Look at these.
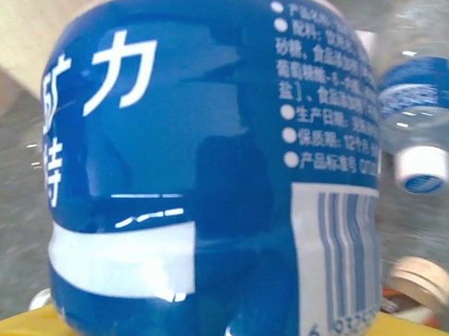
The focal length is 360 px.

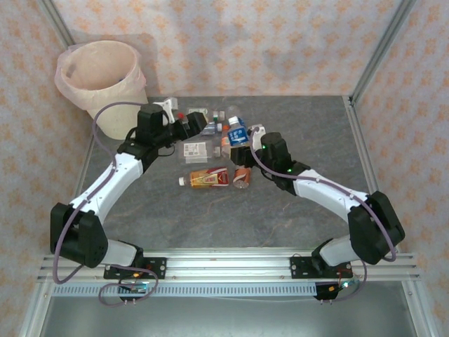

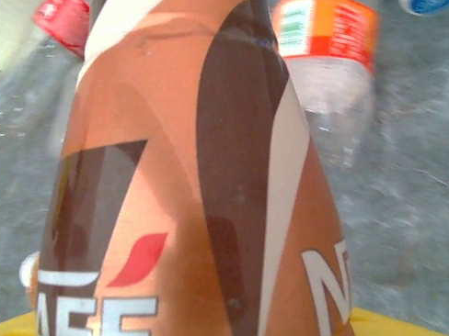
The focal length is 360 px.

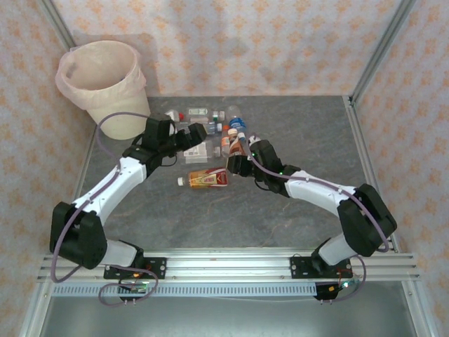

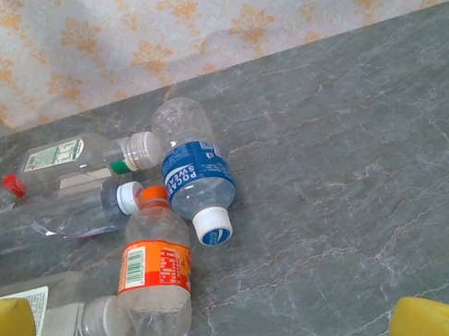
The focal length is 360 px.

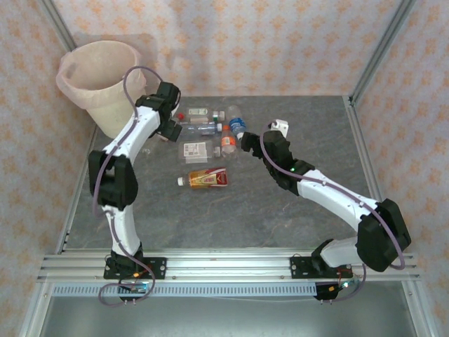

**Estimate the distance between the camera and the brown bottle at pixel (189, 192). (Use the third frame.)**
approx. 1.9 inches

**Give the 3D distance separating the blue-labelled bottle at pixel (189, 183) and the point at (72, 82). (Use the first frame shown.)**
approx. 1.1 inches

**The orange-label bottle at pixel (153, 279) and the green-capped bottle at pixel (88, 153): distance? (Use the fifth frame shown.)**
approx. 7.2 inches

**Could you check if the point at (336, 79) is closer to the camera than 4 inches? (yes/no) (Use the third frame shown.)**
no

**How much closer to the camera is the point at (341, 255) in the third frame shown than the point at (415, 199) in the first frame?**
8.2 inches

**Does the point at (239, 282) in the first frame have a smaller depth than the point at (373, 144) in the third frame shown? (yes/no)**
yes

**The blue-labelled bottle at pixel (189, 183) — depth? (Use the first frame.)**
approx. 2.1 inches

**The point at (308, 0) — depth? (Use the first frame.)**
approx. 2.6 inches

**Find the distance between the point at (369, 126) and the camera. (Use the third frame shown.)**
approx. 7.9 inches

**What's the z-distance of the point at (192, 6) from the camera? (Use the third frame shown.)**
approx. 2.2 inches

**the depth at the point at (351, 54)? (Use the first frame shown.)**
approx. 2.8 inches

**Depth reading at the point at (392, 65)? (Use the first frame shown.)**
approx. 11.0 inches

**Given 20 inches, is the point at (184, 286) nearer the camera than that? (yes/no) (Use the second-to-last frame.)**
yes

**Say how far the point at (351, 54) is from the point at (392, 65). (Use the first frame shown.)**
approx. 9.4 inches

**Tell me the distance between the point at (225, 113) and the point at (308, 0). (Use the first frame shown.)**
approx. 1.1 inches

